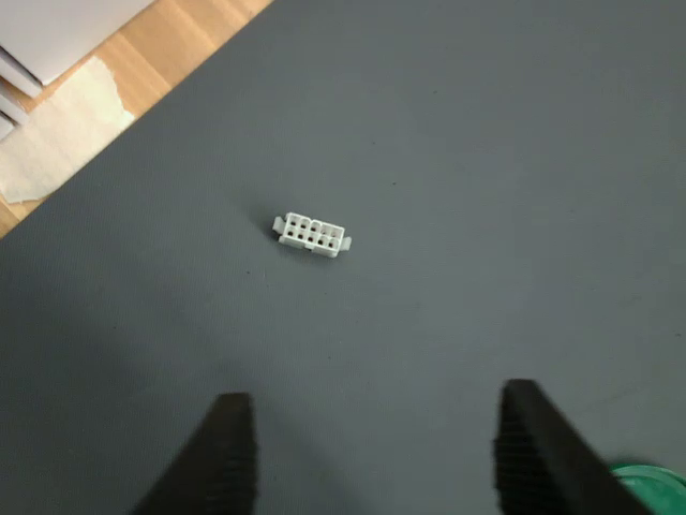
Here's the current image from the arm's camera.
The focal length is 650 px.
Prompt: Judging by the image, how wide do you think the white terminal is? In cm, please.
Response: 1.2

Prompt: What is the longest dimension of the white terminal? In cm, please.
Response: 3.3

